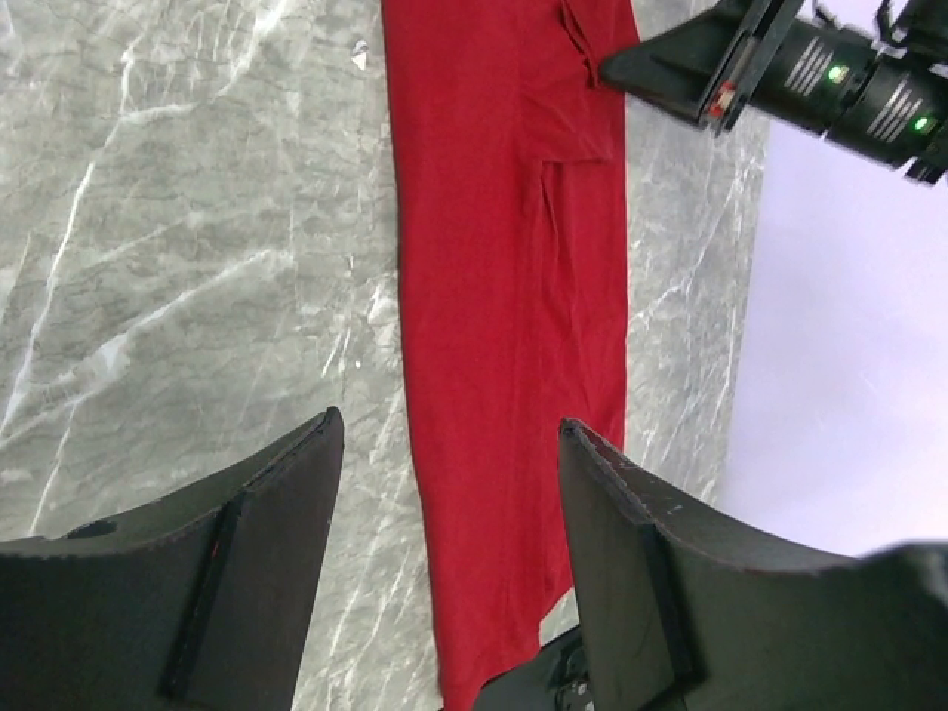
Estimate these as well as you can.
How far in front of the end effector tip, along its axis, is the red cloth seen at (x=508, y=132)?
Roughly 262 mm ahead of the tips.

If I wanted my jaws lined up with the red cloth, how far would I slide sideways?
From here, 26 mm to the right.

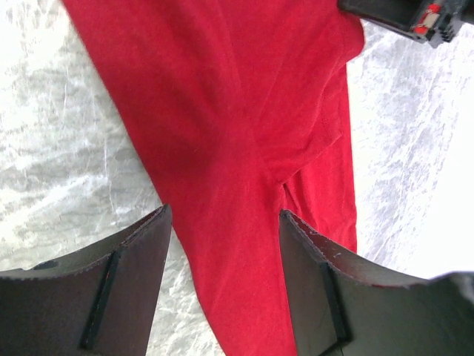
How far in front of the end effector tip, along its axis, is the red cloth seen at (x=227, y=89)?
Roughly 116 mm ahead of the tips.

